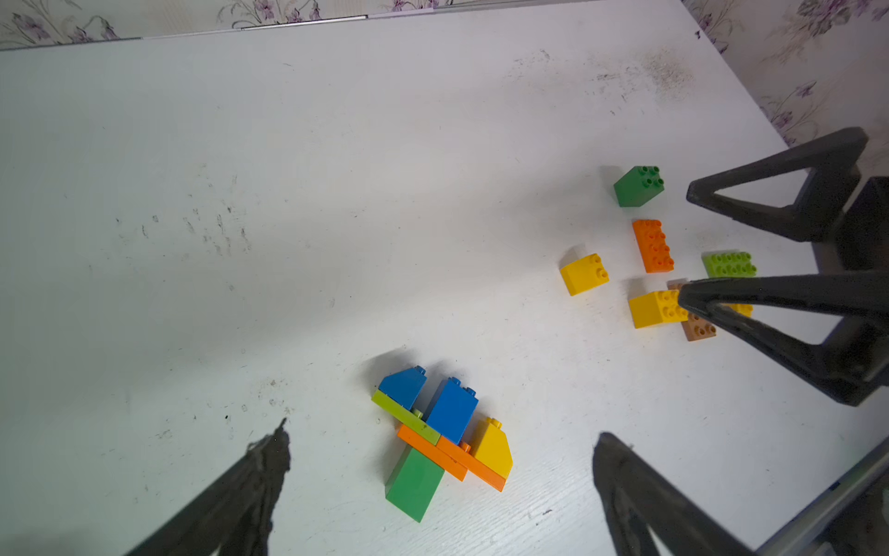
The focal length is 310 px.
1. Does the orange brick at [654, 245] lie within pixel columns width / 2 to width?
Yes.
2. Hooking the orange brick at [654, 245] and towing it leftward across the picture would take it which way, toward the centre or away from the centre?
Toward the centre.
